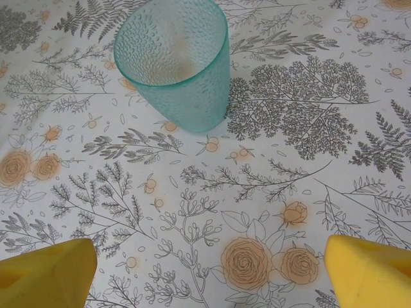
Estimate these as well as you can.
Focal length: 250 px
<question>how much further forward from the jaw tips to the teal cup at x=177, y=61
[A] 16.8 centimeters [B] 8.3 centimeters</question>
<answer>A</answer>
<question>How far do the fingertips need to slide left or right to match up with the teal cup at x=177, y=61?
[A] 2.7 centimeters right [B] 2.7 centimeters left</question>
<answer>B</answer>
